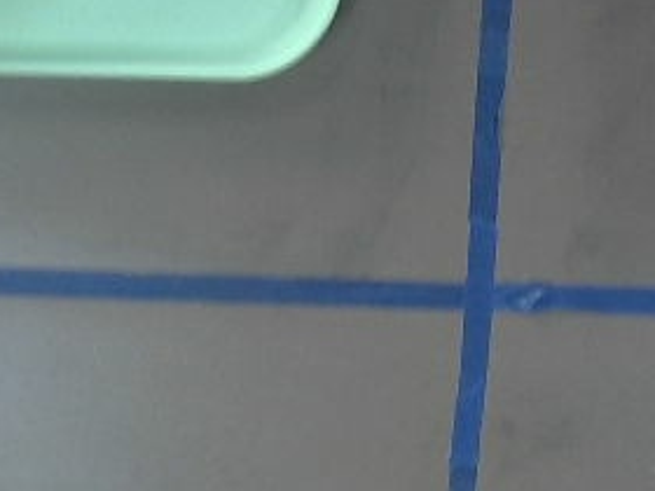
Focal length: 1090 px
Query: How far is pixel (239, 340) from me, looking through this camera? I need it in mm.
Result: 380 mm.
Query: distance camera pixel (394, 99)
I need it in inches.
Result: 14.7 in.
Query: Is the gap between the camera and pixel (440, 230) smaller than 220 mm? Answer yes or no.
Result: No.
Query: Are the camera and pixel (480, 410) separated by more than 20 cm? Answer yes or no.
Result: Yes.
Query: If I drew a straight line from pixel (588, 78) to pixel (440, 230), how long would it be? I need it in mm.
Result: 71 mm.
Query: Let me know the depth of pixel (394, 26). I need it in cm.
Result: 36.9 cm.
